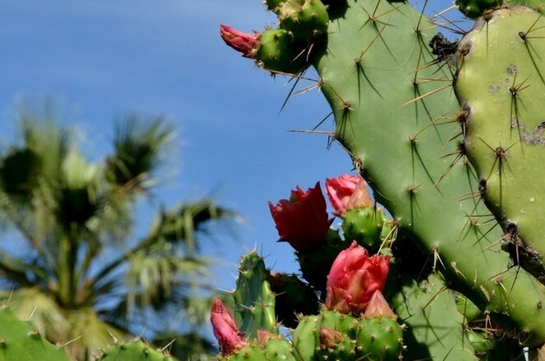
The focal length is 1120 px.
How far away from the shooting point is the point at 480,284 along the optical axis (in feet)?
6.58

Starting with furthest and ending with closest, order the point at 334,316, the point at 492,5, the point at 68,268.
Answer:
the point at 68,268, the point at 492,5, the point at 334,316

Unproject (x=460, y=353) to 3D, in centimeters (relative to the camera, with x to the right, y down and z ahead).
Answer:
(36, 34, 217)

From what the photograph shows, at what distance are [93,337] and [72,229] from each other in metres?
1.04

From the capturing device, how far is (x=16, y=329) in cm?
248

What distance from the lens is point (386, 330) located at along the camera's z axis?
1827mm

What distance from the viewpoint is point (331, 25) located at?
7.04ft

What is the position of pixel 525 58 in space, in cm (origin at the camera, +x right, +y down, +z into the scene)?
(44, -21, 192)

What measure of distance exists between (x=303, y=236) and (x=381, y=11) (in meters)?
0.48

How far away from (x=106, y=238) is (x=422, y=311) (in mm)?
6048

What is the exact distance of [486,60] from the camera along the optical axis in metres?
1.90

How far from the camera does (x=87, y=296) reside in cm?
772

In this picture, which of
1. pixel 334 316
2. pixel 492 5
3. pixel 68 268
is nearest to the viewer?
pixel 334 316

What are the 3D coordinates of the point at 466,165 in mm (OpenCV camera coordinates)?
(372, -29, 2138)

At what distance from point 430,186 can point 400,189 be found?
59 mm

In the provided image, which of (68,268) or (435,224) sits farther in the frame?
(68,268)

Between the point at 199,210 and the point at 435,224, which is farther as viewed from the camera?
the point at 199,210

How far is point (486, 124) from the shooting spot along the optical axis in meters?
1.87

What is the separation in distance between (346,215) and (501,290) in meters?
0.37

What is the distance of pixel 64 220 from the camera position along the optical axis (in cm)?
802

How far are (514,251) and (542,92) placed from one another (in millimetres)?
298

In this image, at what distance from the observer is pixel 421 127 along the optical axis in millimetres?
2107

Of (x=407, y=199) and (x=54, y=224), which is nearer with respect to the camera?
(x=407, y=199)
